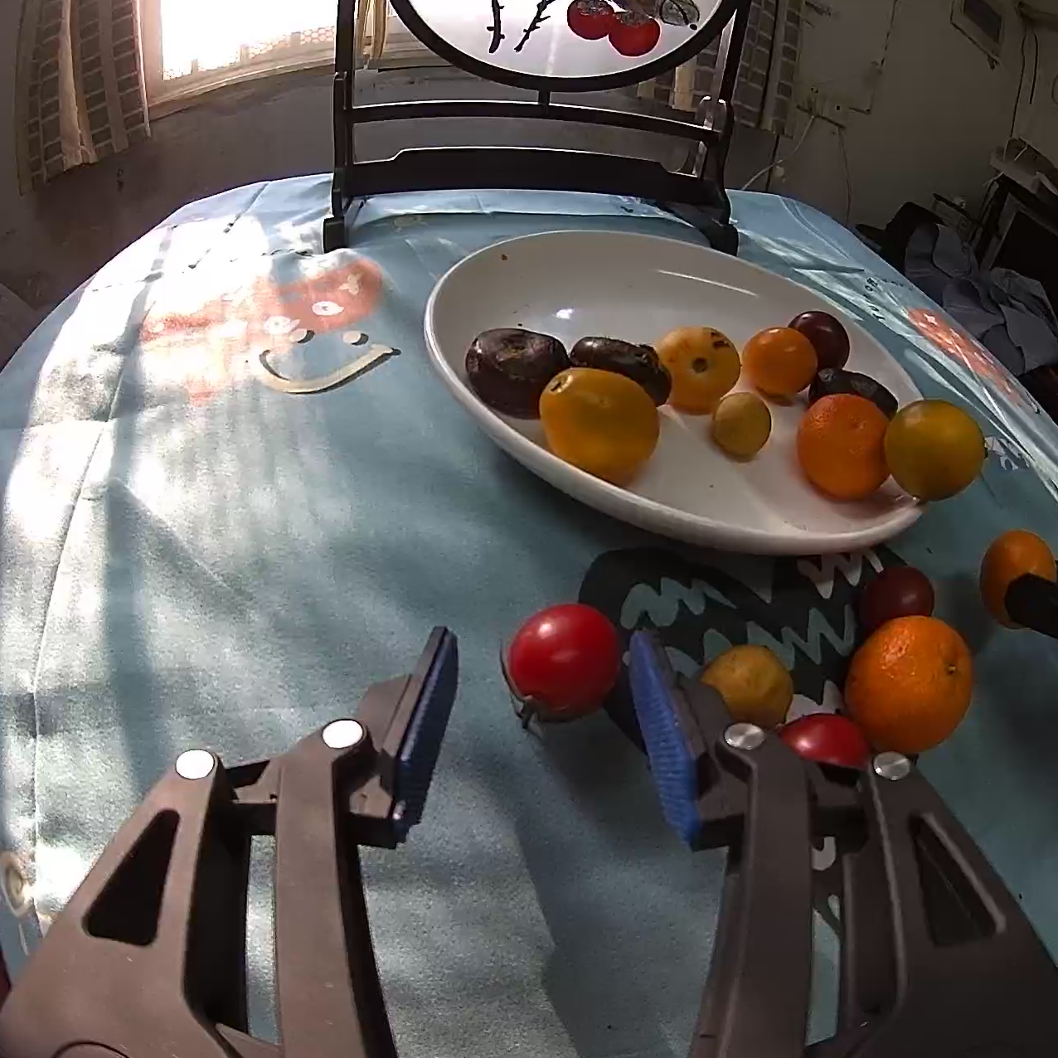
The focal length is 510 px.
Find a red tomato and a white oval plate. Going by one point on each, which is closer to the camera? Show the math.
Red tomato: pixel (562, 657), depth ≈ 12.2 cm
White oval plate: pixel (571, 283), depth ≈ 28.2 cm
Compare the depths: 12.2 < 28.2
Closer: red tomato
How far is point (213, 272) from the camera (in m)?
0.282
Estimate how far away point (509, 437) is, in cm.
15.4
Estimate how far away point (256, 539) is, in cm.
15.7
